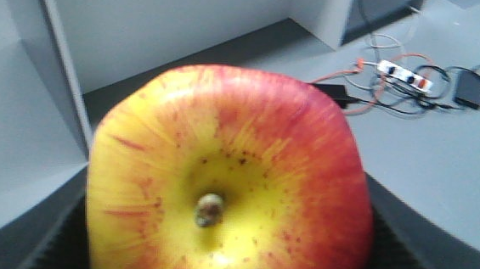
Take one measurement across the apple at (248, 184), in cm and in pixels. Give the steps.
Real span: about 6.1 cm
Endpoints: (87, 184), (365, 184)
Apparent span = 365 - 87 = 278 px
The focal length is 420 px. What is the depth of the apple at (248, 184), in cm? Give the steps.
Depth = focal length * real span / apparent span = 420 * 6.1 / 278 = 9.2 cm
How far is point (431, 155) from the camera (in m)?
1.468
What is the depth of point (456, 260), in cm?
7.3
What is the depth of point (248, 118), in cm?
9.4
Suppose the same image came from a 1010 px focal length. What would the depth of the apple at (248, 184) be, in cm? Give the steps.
Depth = focal length * real span / apparent span = 1010 * 6.1 / 278 = 22.2 cm
